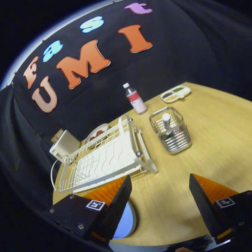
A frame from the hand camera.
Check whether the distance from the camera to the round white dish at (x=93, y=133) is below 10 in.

No.

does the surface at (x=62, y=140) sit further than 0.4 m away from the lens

Yes.

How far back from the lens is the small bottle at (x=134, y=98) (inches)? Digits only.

21.2

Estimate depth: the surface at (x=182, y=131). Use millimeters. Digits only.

233

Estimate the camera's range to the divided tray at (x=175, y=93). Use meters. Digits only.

0.528

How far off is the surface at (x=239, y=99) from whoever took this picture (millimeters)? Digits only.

244

